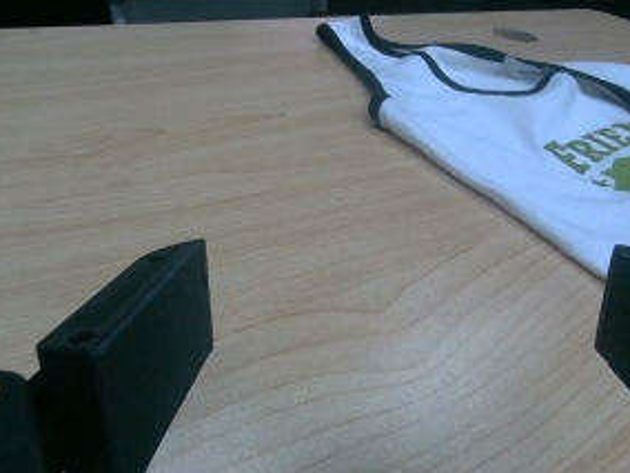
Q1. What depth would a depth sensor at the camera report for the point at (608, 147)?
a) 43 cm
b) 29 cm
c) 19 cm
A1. b

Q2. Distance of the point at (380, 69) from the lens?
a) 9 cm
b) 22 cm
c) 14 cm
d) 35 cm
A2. d

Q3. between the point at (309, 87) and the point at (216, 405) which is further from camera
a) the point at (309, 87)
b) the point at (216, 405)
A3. a

